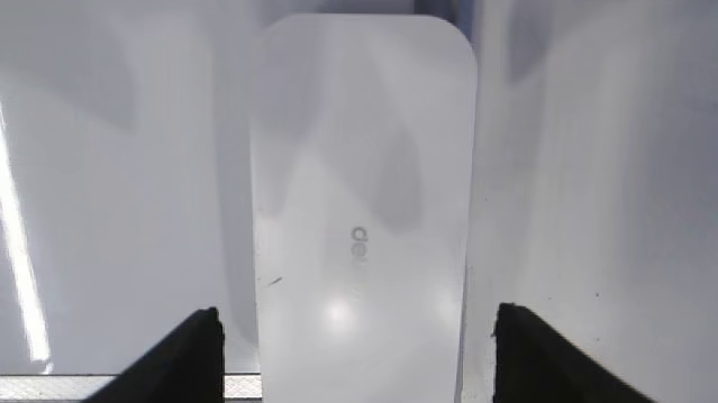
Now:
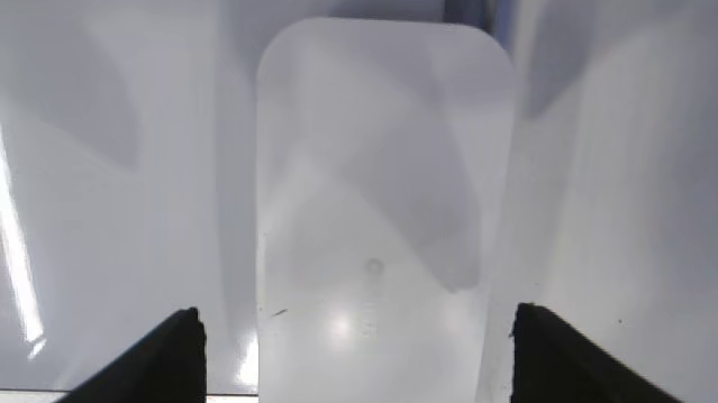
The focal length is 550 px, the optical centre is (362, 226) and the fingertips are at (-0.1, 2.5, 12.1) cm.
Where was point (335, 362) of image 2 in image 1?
[328, 334]
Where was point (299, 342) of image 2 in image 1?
[295, 311]
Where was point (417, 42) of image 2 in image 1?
[389, 33]
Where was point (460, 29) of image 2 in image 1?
[427, 20]
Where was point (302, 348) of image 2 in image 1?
[298, 316]
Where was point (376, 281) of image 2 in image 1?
[361, 254]
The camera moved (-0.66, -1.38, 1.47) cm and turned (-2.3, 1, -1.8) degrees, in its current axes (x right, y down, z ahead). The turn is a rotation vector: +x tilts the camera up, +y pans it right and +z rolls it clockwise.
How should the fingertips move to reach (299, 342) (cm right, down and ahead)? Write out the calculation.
Match in image 1: (295, 311)
Lens distortion: small
Without the rotation = (295, 311) rotated by (2.3, -1, 1.8) degrees = (283, 286)
Disparity in y = 286 − 342 = -56 px
Pixels from centre = 286 − 226 = 60 px
Depth = (focal length × move down − pixels from centre × move ahead) / disparity = (550 × (-1.38) − 60 × 1.47) / (-56) = (-759 − 88.2) / (-56) = -847.2 / (-56) = 15.1 cm
Right of the camera = (x − centre x) × depth / focal length = (299 − 362) × 15.1 / 550 = -1.7 cm
Down from the camera = (y − centre y) × depth / focal length = (342 − 226) × 15.1 / 550 = 3.2 cm
Offset = (right, down, depth) − fingertips = (-1.7, 3.2, 15.1) − (-0.1, 2.5, 12.1) = (-1.6, 0.7, 3.0) cm
Between the fingers? no
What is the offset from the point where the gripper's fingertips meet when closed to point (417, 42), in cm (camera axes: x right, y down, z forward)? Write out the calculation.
Match in image 1: (389, 33)
Lens distortion: small
Without the rotation = (389, 33) rotated by (2.3, -1, 1.8) degrees = (386, 9)
Disparity in y = 9 − 42 = -33 px
Pixels from centre = 9 − 226 = -217 px
Depth = (focal length × move down − pixels from centre × move ahead) / disparity = (550 × (-1.38) − (-217) × 1.47) / (-33) = (-759 − (-318.99)) / (-33) = -440.01 / (-33) = 13.3 cm
Right of the camera = (x − centre x) × depth / focal length = (417 − 362) × 13.3 / 550 = 1.3 cm
Down from the camera = (y − centre y) × depth / focal length = (42 − 226) × 13.3 / 550 = -4.4 cm
Offset = (right, down, depth) − fingertips = (1.3, -4.4, 13.3) − (-0.1, 2.5, 12.1) = (1.4, -6.9, 1.2) cm
Between the fingers? no
